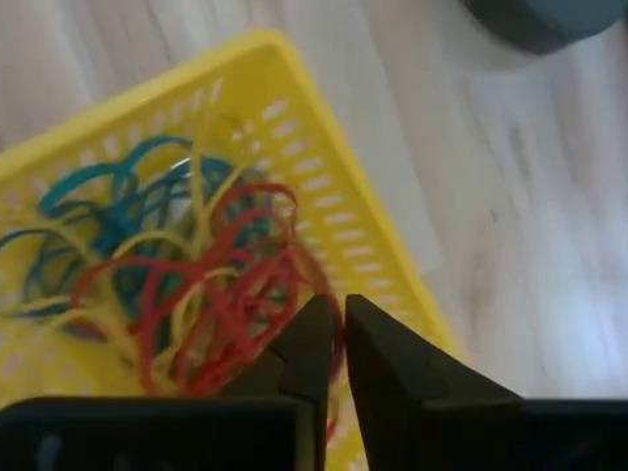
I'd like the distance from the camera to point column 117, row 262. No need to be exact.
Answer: 5 inches
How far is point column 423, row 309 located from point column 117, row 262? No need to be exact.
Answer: 4 inches
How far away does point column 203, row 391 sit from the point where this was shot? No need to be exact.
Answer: 6 inches
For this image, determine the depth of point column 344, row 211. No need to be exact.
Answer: 6 inches
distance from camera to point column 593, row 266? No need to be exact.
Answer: 11 inches
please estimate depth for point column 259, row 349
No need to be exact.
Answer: 6 inches
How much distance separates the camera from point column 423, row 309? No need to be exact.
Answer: 6 inches
